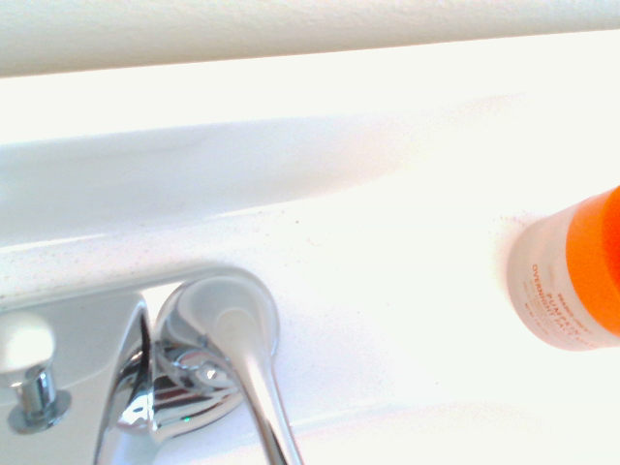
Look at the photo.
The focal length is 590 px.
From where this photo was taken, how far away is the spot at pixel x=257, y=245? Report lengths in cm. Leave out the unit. 24.5
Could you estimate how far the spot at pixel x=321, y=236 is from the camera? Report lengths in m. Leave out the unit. 0.252
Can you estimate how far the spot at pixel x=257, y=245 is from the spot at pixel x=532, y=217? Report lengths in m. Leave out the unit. 0.129
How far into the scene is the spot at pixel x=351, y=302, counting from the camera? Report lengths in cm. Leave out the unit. 24.6
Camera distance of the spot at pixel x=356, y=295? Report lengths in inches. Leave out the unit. 9.7
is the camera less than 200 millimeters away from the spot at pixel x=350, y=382 No
